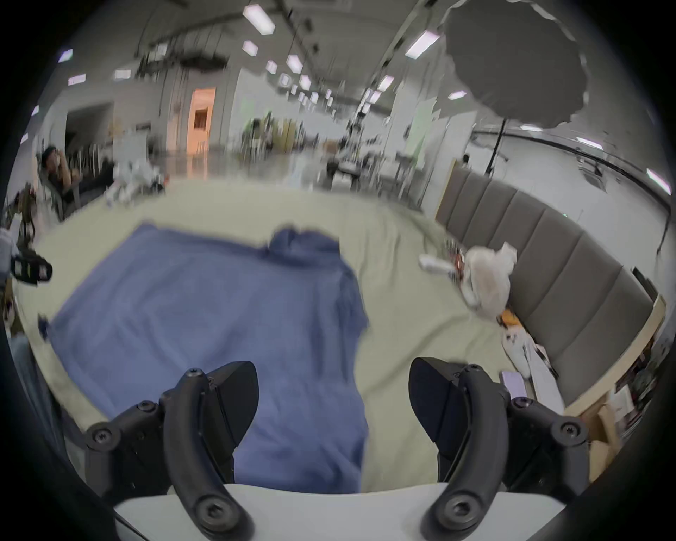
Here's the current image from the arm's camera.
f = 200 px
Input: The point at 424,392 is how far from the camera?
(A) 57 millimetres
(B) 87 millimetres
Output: B
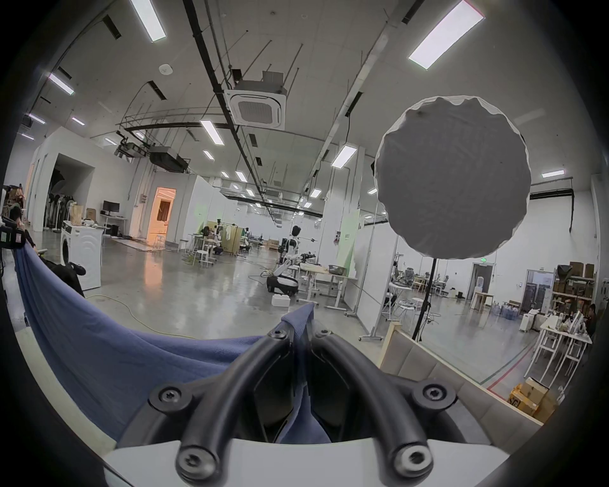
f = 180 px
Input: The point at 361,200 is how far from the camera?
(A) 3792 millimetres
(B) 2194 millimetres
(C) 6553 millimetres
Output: C
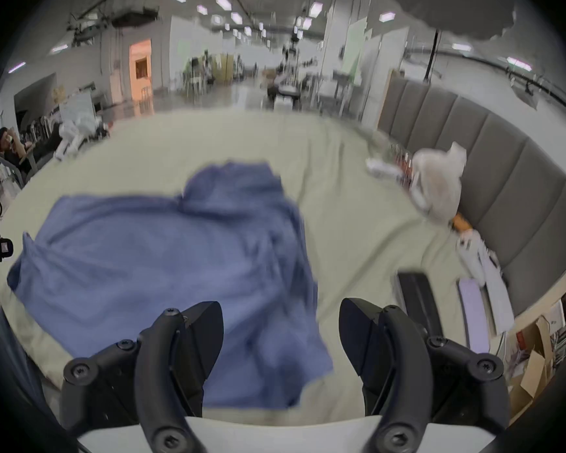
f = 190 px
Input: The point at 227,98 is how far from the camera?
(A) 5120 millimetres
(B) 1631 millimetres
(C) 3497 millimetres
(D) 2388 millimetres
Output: C
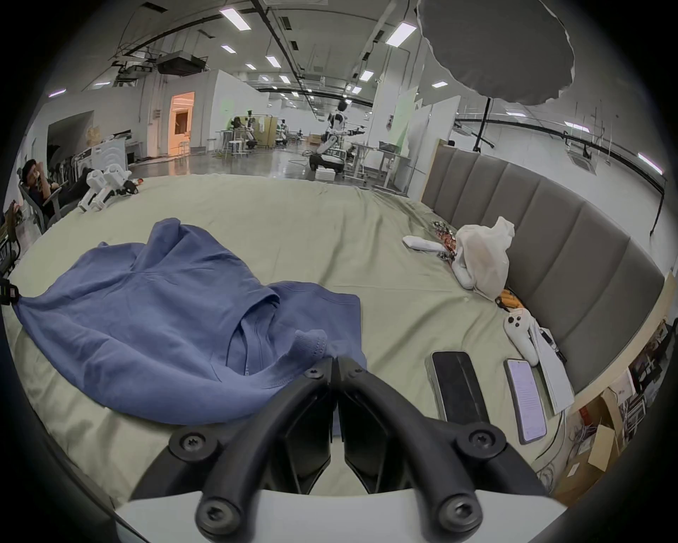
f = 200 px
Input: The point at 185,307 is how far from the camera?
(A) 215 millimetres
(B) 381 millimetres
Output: A
